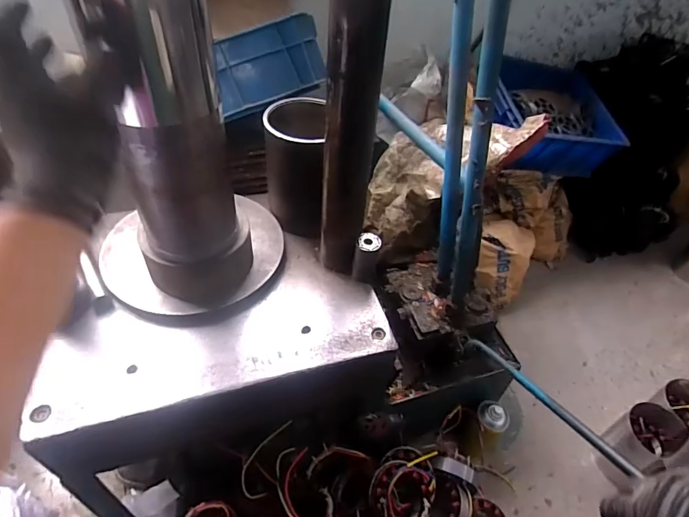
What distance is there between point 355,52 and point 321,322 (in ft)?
1.185

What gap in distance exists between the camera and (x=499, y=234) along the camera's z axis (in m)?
1.174

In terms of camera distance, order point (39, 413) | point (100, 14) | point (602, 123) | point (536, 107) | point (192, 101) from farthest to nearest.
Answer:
point (602, 123), point (536, 107), point (39, 413), point (192, 101), point (100, 14)

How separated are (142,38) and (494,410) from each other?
810 millimetres

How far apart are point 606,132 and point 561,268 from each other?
1.356 ft

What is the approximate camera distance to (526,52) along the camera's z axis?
4.122 feet

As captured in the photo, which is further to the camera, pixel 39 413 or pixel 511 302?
pixel 511 302

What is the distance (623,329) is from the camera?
48.60 inches

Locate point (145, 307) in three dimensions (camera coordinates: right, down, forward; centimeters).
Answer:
(-28.2, 7.0, 65.0)

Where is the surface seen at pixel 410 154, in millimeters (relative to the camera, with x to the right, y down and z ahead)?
(136, -213, 908)

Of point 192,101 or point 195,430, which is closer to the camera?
point 192,101

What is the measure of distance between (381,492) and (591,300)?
2.873 ft

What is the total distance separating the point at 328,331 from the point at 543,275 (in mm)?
911

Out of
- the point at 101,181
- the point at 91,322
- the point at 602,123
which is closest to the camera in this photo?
the point at 101,181

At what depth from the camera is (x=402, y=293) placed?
804 millimetres

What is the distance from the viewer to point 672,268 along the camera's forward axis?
138.7cm

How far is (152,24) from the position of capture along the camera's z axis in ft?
1.366

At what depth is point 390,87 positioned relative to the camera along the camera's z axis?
1.180 meters

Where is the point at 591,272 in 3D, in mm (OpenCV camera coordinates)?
(779, 43, 1371)

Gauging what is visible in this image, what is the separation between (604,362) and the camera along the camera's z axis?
1155 millimetres

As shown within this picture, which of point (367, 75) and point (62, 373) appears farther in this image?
point (62, 373)

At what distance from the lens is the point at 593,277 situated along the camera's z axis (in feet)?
4.438

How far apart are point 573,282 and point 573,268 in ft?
0.257
